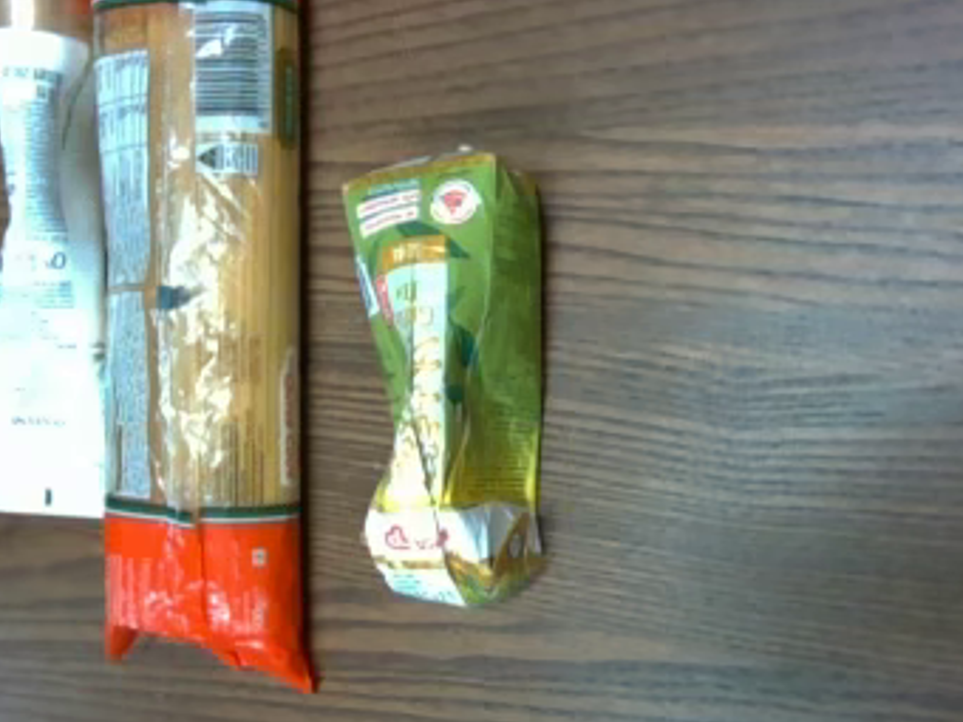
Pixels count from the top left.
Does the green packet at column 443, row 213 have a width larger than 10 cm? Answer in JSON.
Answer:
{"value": false}
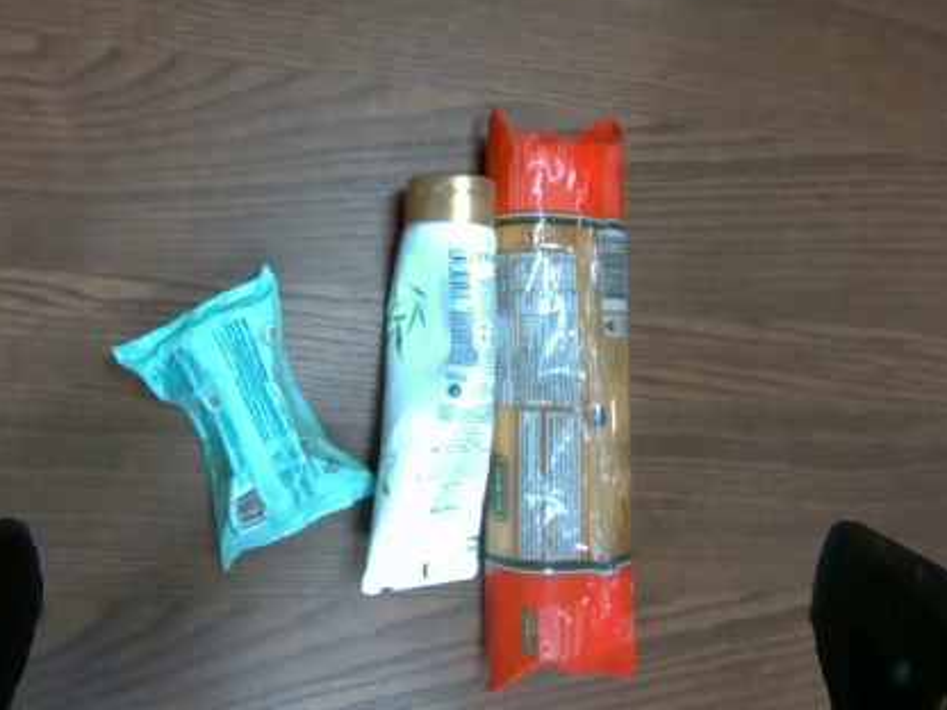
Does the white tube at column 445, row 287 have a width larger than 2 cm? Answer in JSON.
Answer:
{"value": true}
